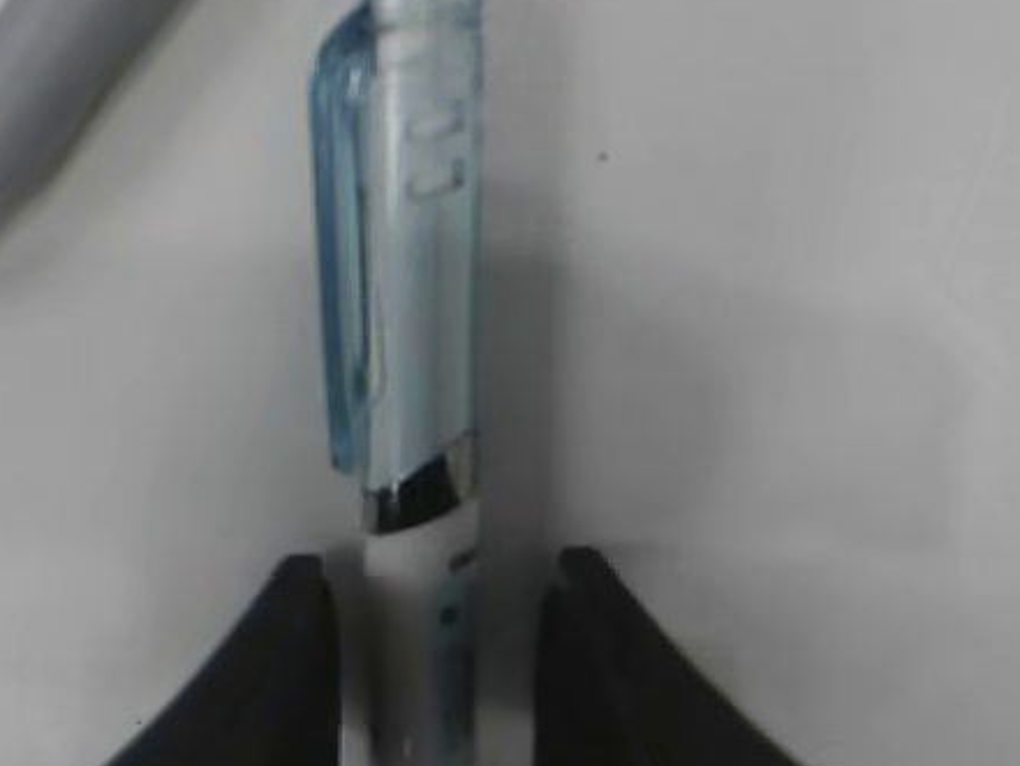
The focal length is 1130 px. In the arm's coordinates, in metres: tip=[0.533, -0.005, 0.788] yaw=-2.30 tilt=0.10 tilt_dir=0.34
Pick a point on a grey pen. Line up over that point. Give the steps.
Grey pen: at (79, 31)
Going straight down, the gripper lands at: (431, 585)
Error right in the picture ≈ -0.031 m
Error up in the picture ≈ 0.057 m
Picture right, in the arm's axes = (cos(yaw), sin(yaw)) = (cos(-2.30), sin(-2.30)) = (-0.666, -0.746)
Picture up, in the arm's axes = (-sin(yaw), cos(yaw)) = (0.746, -0.666)
Move = error right × picture right + error up × picture up = -0.031 × (-0.666, -0.746) + 0.057 × (0.746, -0.666) = (0.063, -0.015) m
Goal = tip + move = (0.533, -0.005) + (0.063, -0.015) = (0.596, -0.020) m
Distance to move = √(0.063² + (-0.015)²) = 0.065 m
Already lined up (within 0.02 m)? 0.065 ≥ 0.02, so no
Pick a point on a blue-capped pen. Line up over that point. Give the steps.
Blue-capped pen: at (403, 299)
Going straight down, the gripper lands at: (431, 585)
Error right in the picture ≈ -0.002 m
Error up in the picture ≈ 0.035 m
Picture right, in the arm's axes = (cos(yaw), sin(yaw)) = (cos(-2.30), sin(-2.30)) = (-0.666, -0.746)
Picture up, in the arm's axes = (-sin(yaw), cos(yaw)) = (0.746, -0.666)
Move = error right × picture right + error up × picture up = -0.002 × (-0.666, -0.746) + 0.035 × (0.746, -0.666) = (0.027, -0.022) m
Goal = tip + move = (0.533, -0.005) + (0.027, -0.022) = (0.560, -0.027) m
Distance to move = √(0.027² + (-0.022)²) = 0.035 m
Already lined up (within 0.02 m)? 0.035 ≥ 0.02, so no
